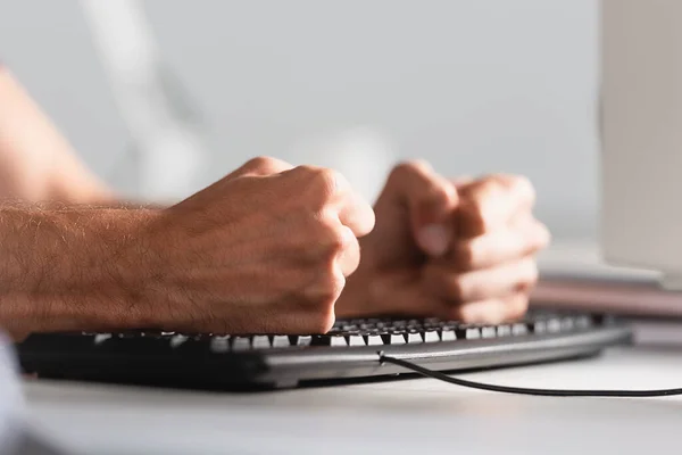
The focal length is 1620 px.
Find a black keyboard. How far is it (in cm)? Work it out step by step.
Position in the image: (313, 349)
Opposite edges: (22, 363), (626, 336)
Apparent size = √((626 − 22)² + (363 − 336)²) = 605 px
Actual size ≈ 31.0 cm
Depth = focal length × actual size ÷ apparent size = 1620 × 31.0 ÷ 605 = 83.0 cm
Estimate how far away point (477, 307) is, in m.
1.103
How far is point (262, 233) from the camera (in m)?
0.884
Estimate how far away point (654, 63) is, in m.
0.967
